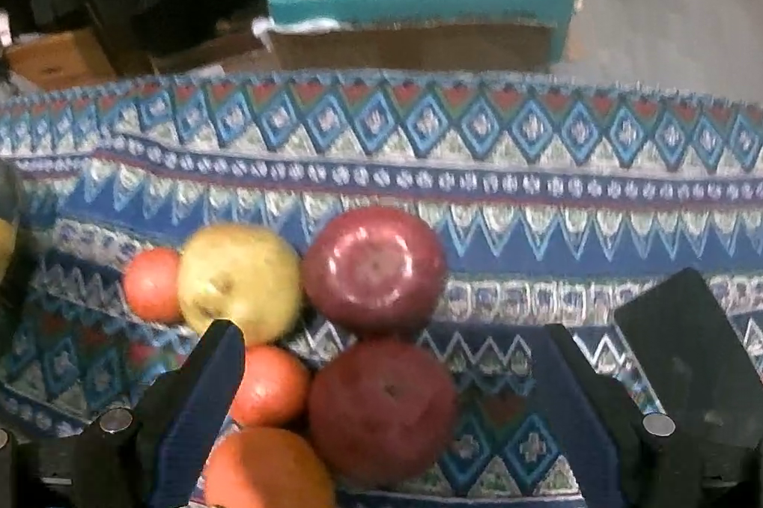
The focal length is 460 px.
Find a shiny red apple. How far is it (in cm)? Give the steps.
Location: (376, 269)
Edge pixels: (302, 270), (447, 270)
Size in the image = 447 - 302 = 145 px
True size ~ 7.2 cm
Depth = focal length * true size / size in the image = 460 * 7.2 / 145 = 22.8 cm
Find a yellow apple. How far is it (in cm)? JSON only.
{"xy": [242, 290], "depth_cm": 20.3}
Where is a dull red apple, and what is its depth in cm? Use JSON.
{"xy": [384, 411], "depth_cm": 18.1}
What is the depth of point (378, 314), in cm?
21.6
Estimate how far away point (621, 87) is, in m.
0.313
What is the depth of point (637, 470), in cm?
6.1
